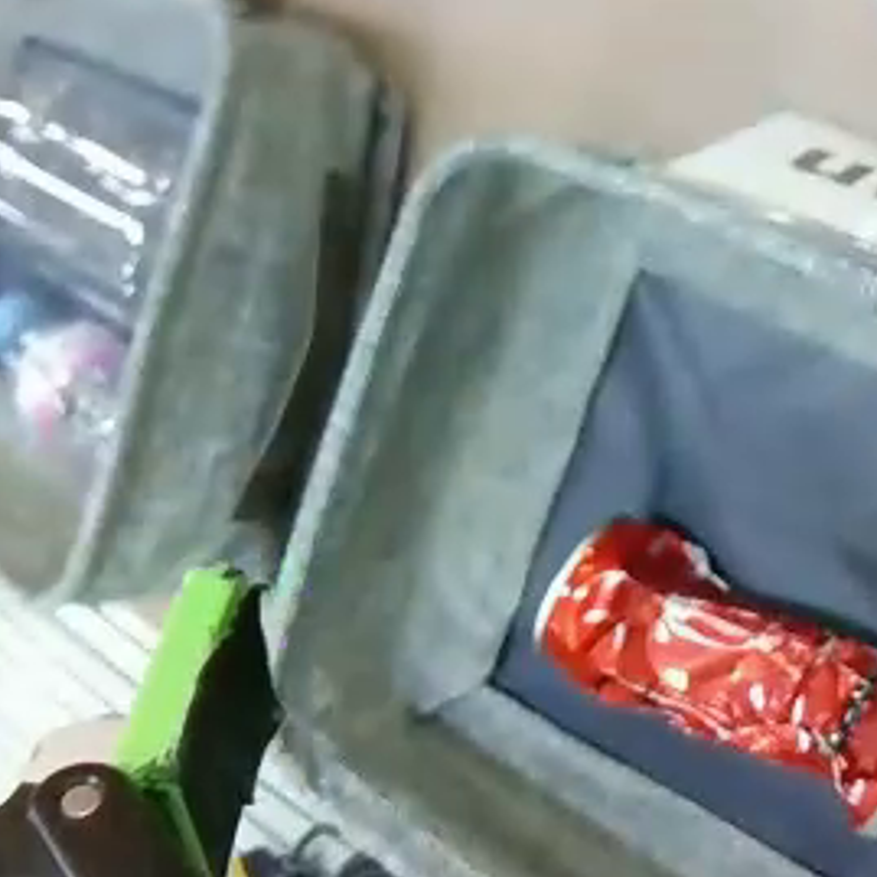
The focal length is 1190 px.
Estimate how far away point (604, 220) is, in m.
0.381
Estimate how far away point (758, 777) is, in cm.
36.5
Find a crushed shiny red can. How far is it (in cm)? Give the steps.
Position in the image: (738, 673)
Opposite edges: (696, 737), (773, 604)
Size in pixels = sqrt((773 - 696)^2 + (737 - 604)^2) = 154 px
Physical size ≈ 4.6 cm
Depth = focal length * physical size / size in pixels = 1190 * 4.6 / 154 = 35.5 cm
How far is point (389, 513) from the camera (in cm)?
39.3
